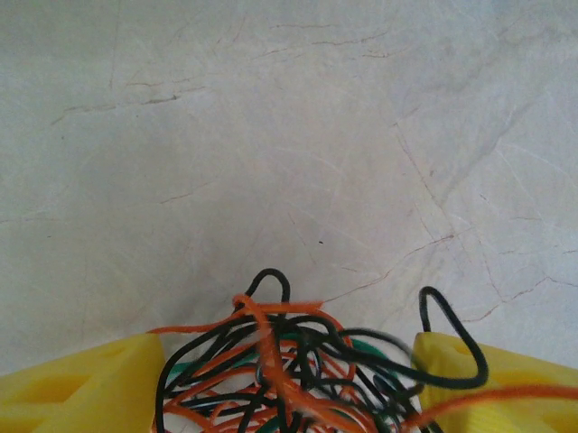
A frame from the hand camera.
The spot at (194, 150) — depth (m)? The depth is 0.10 meters.
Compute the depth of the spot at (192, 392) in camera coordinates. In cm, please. The depth is 11 centimeters.
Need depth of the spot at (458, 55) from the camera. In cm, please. Approximately 13 centimeters.
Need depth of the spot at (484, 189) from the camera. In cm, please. I'd estimate 15 centimeters.
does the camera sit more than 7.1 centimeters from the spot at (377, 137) Yes.
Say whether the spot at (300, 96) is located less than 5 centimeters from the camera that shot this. No.
